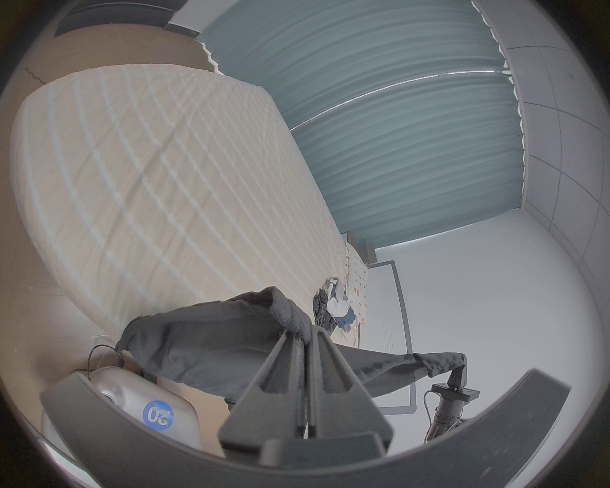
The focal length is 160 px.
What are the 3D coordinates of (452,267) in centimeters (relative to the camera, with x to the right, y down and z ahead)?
(148.5, 23.8, 129.8)

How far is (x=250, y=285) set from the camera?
474mm

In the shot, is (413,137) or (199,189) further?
(413,137)

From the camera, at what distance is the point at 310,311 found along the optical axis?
2.441 feet

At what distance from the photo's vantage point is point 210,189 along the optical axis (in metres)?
0.417

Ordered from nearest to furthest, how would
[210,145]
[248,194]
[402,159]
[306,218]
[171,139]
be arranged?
[171,139], [210,145], [248,194], [306,218], [402,159]

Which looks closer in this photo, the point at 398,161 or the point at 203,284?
the point at 203,284

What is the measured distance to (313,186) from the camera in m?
1.264

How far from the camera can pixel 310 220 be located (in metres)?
1.027

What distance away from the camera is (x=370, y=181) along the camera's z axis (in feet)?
5.170

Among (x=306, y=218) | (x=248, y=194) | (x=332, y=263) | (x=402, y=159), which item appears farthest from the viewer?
(x=402, y=159)

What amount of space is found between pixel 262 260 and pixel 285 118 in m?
1.485

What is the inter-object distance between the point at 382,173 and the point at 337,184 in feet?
1.573

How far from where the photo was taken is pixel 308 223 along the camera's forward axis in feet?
3.233

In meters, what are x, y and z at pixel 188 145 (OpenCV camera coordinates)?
(-0.326, -0.278, 0.361)

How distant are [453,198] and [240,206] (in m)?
2.130

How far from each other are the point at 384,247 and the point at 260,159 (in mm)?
1872

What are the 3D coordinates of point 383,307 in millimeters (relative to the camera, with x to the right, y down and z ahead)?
(736, 590, 1380)

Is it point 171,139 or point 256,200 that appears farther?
point 256,200

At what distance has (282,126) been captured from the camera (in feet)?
3.397

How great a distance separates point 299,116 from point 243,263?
150.7 centimetres

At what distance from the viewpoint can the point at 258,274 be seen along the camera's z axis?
0.515 m

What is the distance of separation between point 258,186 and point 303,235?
362 millimetres
